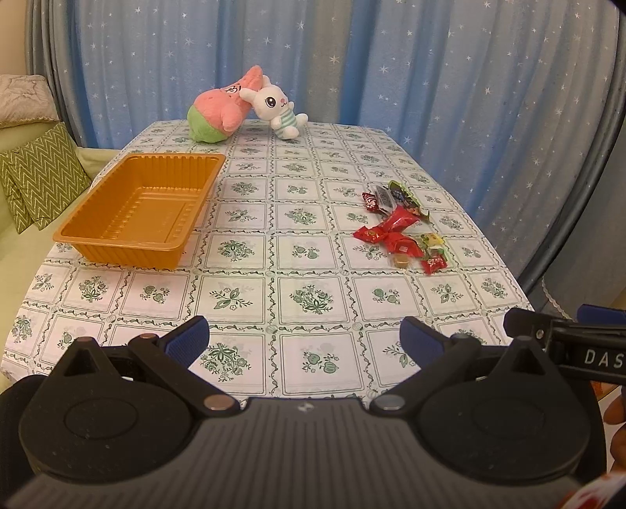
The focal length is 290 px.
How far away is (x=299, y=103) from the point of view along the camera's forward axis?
954 millimetres

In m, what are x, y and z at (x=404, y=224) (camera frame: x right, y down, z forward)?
(0.164, -0.038, 0.463)

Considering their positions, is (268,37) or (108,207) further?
(268,37)

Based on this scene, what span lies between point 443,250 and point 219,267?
0.352 m

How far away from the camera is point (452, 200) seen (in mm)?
612

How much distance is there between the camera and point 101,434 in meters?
0.040

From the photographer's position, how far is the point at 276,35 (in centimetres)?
81.1

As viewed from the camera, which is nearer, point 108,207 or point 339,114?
point 108,207

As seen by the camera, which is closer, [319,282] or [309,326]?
[309,326]

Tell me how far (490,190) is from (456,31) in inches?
27.75

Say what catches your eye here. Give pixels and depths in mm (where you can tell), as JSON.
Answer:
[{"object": "white bunny plush", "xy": [274, 108], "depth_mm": 683}, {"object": "orange plastic tray", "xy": [117, 238]}, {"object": "green patterned cloth", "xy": [305, 254], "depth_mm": 426}]

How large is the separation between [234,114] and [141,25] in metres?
0.771

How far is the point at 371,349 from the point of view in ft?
1.032

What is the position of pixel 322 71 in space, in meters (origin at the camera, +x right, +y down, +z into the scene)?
(0.055, -0.571, 0.826)

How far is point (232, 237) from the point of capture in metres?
0.439

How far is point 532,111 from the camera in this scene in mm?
811

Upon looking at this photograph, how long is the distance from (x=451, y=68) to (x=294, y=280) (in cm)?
94.5

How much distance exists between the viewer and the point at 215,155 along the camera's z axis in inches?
20.06
